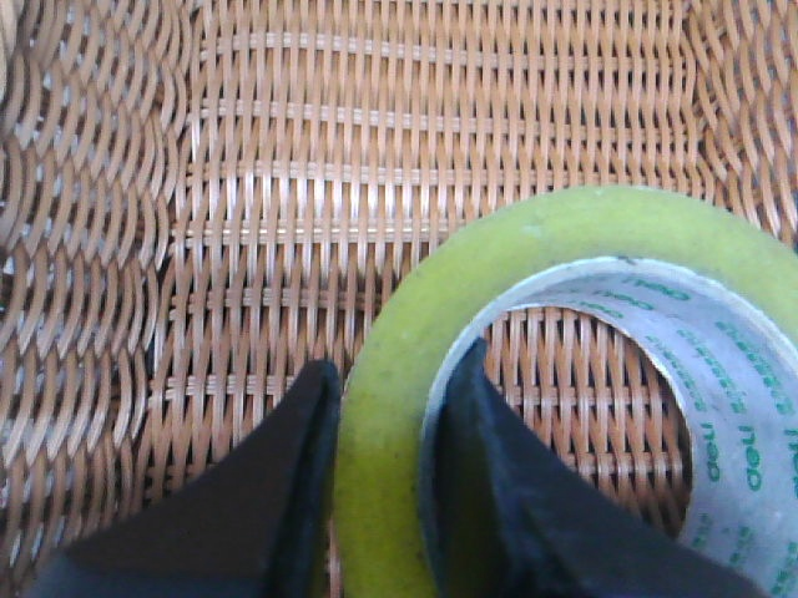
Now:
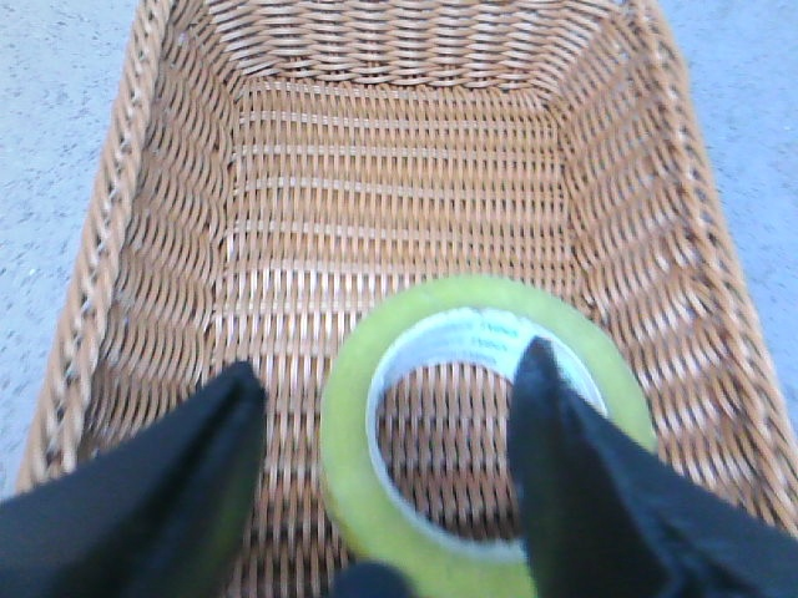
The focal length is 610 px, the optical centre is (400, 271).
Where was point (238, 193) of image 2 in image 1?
[207, 57]
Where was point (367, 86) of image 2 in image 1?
out of view
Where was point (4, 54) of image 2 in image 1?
out of view
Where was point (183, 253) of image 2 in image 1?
[117, 146]
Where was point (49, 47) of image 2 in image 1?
out of view
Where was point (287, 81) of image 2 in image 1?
out of view
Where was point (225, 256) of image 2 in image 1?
[188, 153]
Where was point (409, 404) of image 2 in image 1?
hidden
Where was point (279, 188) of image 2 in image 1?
[268, 50]
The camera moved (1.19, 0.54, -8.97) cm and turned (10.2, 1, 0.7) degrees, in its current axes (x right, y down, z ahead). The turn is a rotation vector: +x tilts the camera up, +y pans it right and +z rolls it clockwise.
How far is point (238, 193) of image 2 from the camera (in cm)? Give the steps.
In image 1: (207, 57)
Lens distortion: small
Without the rotation = (207, 57) rotated by (-10.2, -1, -0.7) degrees = (202, 174)
Parallax in x = 202 - 238 = -36 px
Pixels from centre = 202 - 400 = -198 px
Depth = (focal length * move right - pixels from centre * move ahead) / parallax = (610 * 1.19 - (-198) * (-8.97)) / (-36) = (725.9 - 1776.06) / (-36) = -1050.16 / (-36) = 29.2 cm
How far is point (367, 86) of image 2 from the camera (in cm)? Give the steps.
In image 1: out of view, so can't triangulate
Depth: about 33.5 cm
